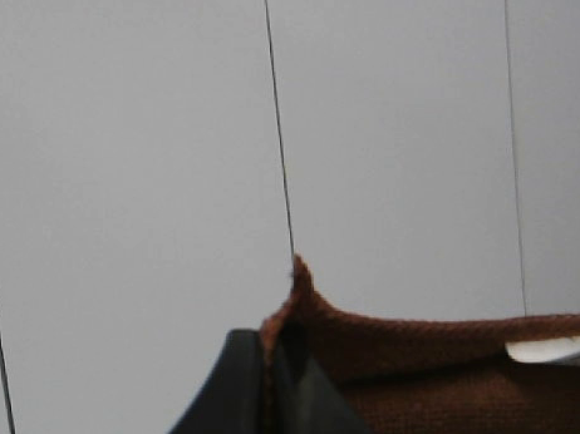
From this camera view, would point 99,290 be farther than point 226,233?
No

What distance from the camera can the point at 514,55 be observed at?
1045 millimetres

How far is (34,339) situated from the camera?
2.344 feet

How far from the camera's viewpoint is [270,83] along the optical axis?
0.840m

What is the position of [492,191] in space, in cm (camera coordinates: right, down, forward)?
(33.1, -4.2, 103.5)

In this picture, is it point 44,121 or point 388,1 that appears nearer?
point 44,121

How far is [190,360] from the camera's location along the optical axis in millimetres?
817

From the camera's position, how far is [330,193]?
89.7 cm

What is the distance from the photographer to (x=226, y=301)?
2.736 ft

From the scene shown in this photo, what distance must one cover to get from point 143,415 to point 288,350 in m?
0.749

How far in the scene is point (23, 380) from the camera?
28.04 inches

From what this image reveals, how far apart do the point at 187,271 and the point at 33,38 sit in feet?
1.100

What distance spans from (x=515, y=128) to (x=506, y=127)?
0.028 metres

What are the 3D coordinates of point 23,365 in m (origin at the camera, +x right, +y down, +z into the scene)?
(-0.309, 0.172, 0.711)

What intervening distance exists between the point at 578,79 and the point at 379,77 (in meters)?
0.425

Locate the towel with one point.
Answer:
(465, 414)

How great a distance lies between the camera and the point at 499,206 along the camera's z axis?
40.92 inches

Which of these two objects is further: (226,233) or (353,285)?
(353,285)
